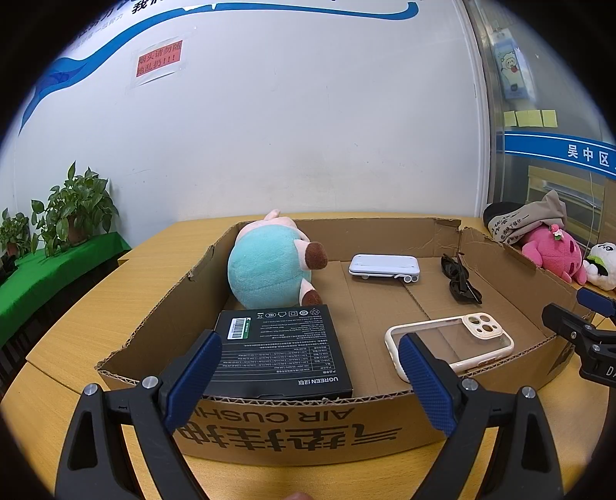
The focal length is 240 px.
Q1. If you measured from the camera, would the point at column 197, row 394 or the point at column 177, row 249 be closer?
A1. the point at column 197, row 394

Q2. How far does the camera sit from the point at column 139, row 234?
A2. about 82.8 centimetres

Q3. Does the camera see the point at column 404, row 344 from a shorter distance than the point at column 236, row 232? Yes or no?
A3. yes

